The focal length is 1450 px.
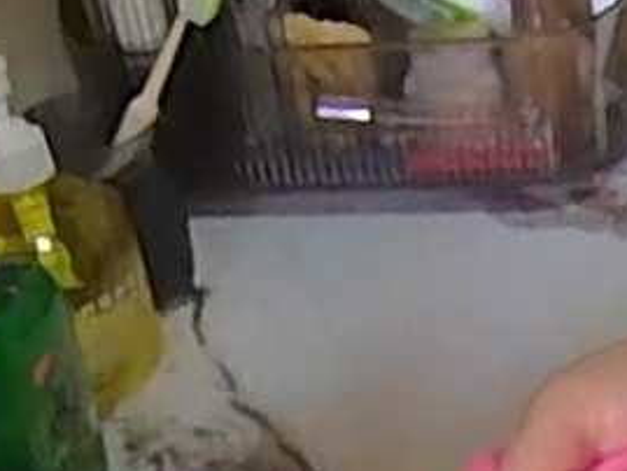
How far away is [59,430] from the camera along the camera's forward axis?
592 mm

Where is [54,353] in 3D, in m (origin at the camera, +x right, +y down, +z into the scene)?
(-0.105, 0.048, 0.606)

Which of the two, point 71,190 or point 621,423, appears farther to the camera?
point 71,190

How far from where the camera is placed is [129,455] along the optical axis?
0.674 meters

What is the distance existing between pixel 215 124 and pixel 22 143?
0.632 ft

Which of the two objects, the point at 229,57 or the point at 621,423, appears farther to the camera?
the point at 229,57

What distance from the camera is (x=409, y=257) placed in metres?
0.795

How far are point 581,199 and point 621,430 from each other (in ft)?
1.316

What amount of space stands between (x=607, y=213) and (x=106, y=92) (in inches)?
11.05

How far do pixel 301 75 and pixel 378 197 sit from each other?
8.0 centimetres

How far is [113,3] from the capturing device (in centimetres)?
79.4

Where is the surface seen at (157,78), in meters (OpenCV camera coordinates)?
(-0.079, -0.080, 0.747)

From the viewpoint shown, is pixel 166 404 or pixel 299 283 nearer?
pixel 166 404

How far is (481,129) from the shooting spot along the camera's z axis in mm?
764

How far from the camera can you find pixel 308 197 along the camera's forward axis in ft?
2.723

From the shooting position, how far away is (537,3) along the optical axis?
0.739 meters

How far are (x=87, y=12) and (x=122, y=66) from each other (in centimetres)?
5.4

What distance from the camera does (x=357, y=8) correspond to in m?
0.829

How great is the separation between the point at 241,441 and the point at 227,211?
0.720 ft

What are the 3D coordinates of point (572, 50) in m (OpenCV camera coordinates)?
(0.132, -0.095, 0.732)

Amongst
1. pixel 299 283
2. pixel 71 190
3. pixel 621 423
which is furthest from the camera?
pixel 299 283

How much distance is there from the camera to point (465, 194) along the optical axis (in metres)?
0.812

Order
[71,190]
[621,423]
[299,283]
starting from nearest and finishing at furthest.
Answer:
[621,423]
[71,190]
[299,283]
